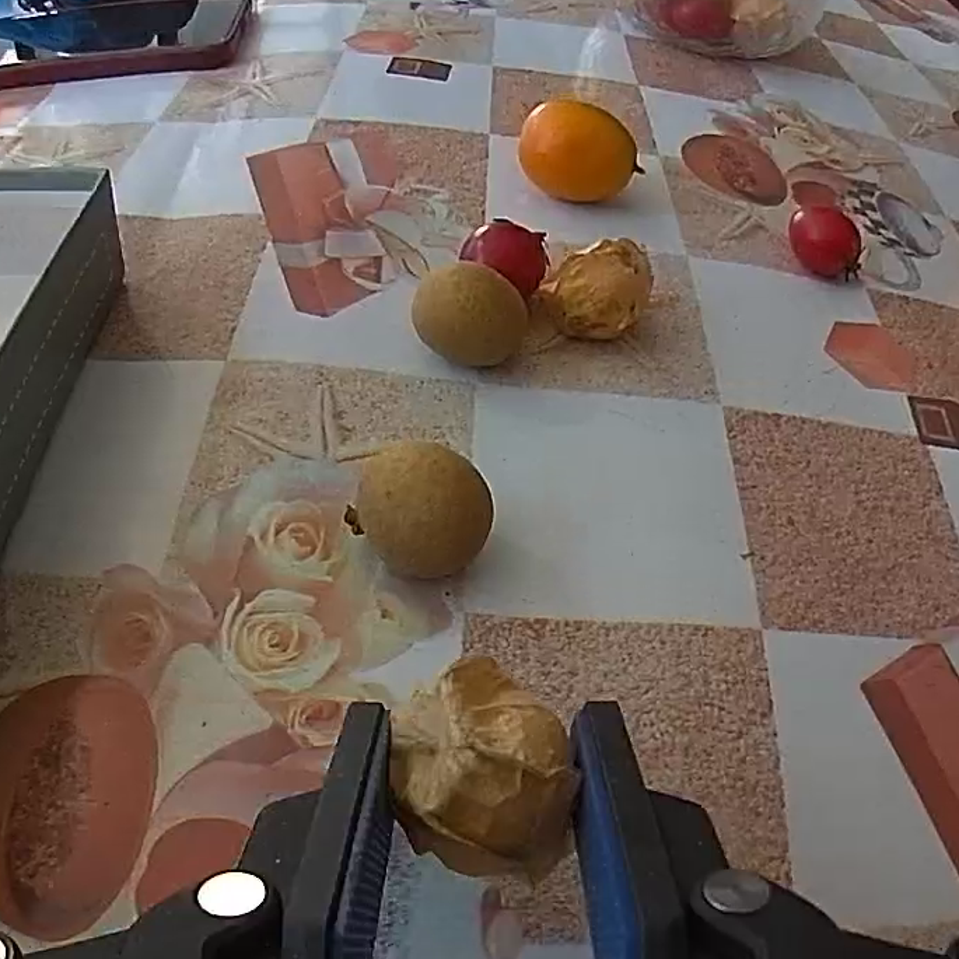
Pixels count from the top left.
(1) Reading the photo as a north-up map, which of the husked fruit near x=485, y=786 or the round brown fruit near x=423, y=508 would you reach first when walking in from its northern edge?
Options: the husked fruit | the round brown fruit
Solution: the round brown fruit
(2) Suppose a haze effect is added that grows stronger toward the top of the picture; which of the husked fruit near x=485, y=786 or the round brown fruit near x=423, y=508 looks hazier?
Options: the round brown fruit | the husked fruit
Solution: the round brown fruit
